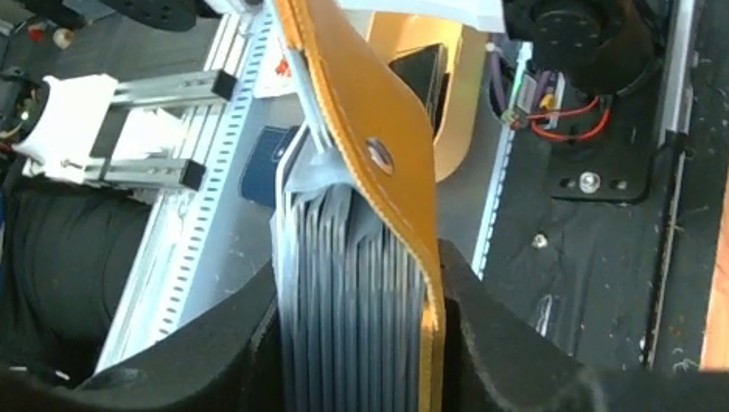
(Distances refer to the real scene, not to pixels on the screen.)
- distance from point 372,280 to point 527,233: 37 centimeters
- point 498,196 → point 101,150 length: 64 centimeters
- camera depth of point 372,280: 10 centimeters
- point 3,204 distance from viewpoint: 102 centimeters
